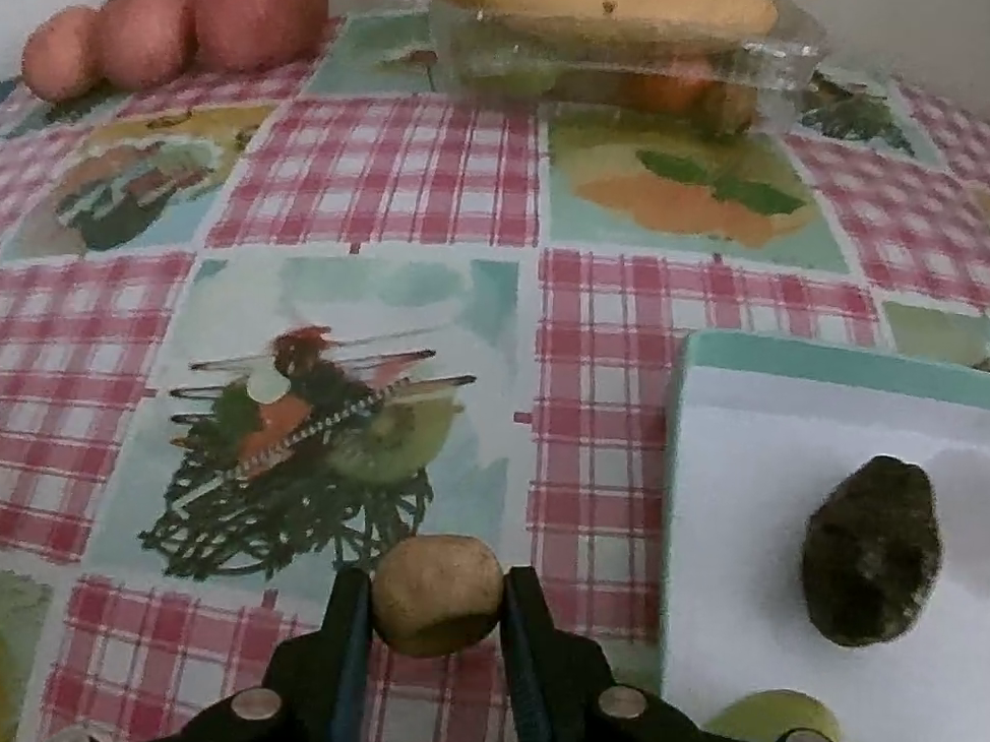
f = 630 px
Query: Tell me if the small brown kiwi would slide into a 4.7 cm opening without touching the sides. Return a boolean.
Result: True
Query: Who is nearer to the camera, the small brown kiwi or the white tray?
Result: The small brown kiwi.
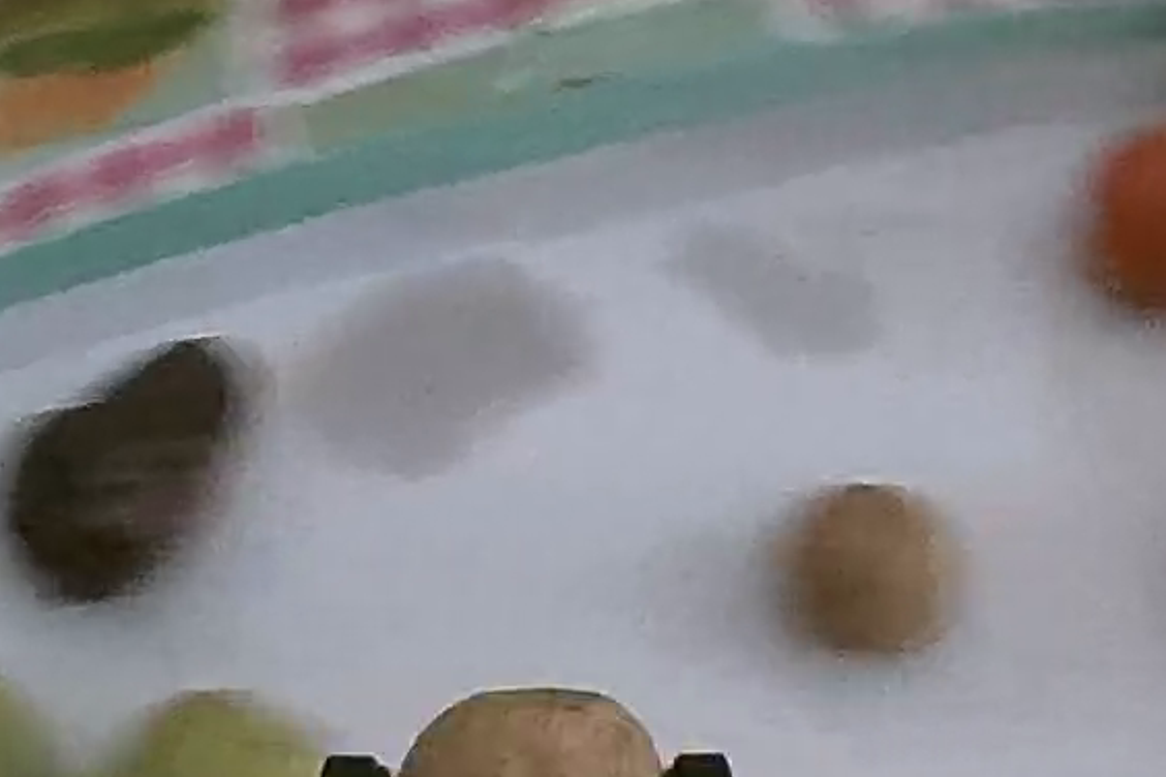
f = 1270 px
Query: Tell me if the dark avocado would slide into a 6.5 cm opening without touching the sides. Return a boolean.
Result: True
